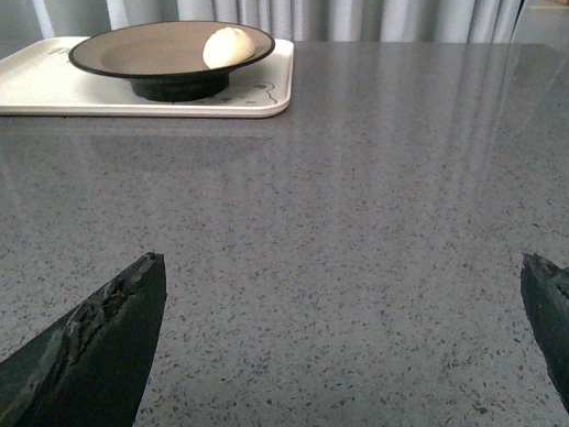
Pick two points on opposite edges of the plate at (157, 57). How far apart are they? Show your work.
Real size: about 19.1 cm
Edge pixels: (78, 67), (268, 56)
Size in the image = sqrt((268 - 78)^2 + (67 - 56)^2) = 190 px
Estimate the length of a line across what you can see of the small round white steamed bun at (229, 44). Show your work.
Real size: about 5.5 cm
Edge pixels: (202, 54), (250, 38)
Size in the image = sqrt((250 - 202)^2 + (54 - 38)^2) = 51 px
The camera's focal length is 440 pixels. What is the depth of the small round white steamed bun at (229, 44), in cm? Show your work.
Depth = focal length * real size / size in the image = 440 * 5.5 / 51 = 47.5 cm
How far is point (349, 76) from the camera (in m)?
0.564
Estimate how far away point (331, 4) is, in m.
0.714
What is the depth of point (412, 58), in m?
0.633
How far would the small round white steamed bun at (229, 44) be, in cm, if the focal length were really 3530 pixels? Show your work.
Depth = focal length * real size / size in the image = 3530 * 5.5 / 51 = 380.7 cm
